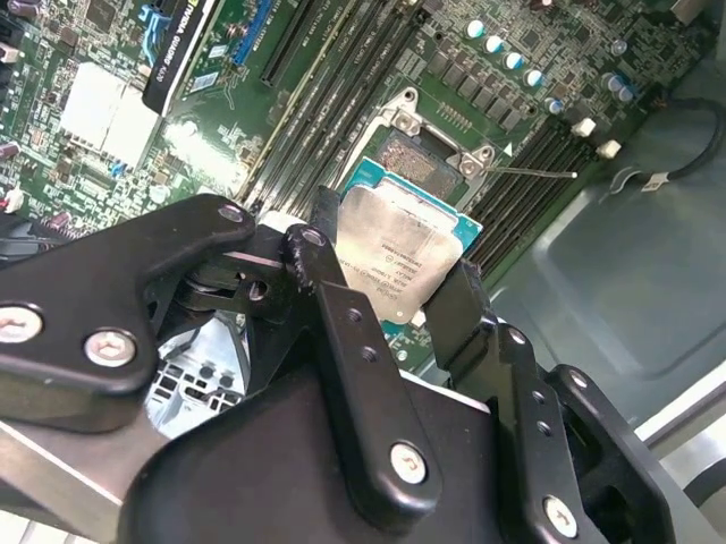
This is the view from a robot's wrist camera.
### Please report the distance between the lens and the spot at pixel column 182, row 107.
0.202 m.

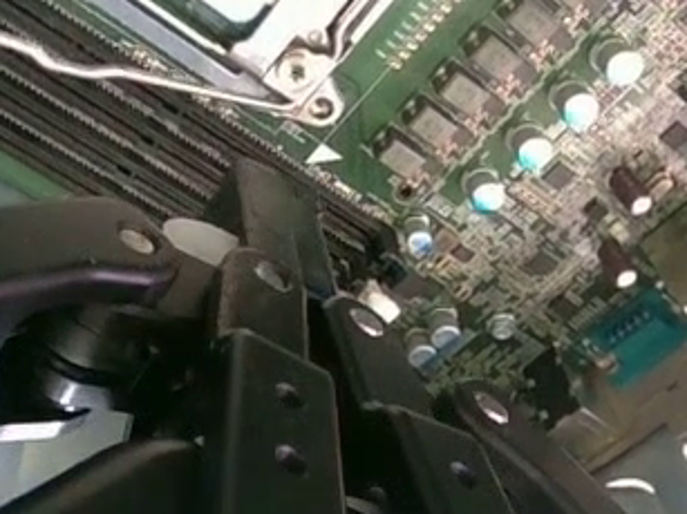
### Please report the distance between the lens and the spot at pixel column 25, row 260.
0.095 m.

